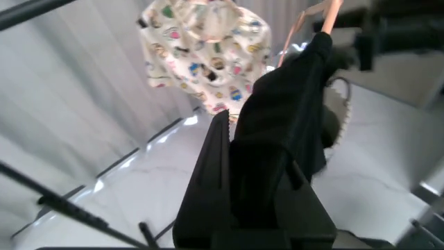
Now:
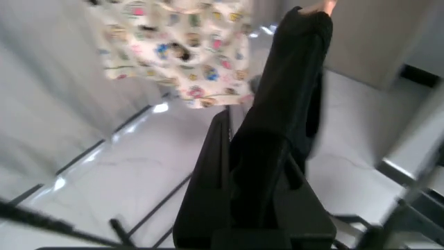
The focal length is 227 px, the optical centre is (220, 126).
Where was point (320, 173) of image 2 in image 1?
[348, 193]
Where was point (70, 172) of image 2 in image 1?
[108, 176]
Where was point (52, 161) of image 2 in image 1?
[94, 165]
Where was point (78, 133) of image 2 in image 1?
[116, 141]
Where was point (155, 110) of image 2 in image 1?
[185, 123]
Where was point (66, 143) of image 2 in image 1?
[106, 149]
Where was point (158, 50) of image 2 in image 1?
[189, 67]
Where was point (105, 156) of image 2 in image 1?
[139, 163]
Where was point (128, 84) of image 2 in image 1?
[163, 97]
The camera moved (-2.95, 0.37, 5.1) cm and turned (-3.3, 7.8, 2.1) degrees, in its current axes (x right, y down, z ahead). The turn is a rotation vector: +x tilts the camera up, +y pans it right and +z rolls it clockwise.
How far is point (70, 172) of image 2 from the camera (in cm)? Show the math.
In image 1: (108, 176)
Lens distortion: small
Without the rotation = (108, 176) rotated by (3.3, -7.8, -2.1) degrees = (70, 171)
Disparity in y = 171 − 172 = -1 px, too small to triangulate
Depth ≈ 135.6 cm
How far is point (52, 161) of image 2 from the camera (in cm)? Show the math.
In image 1: (94, 165)
Lens distortion: small
Without the rotation = (94, 165) rotated by (3.3, -7.8, -2.1) degrees = (53, 160)
Disparity in x = 53 − 52 = 1 px, too small to triangulate
Depth ≈ 130.9 cm
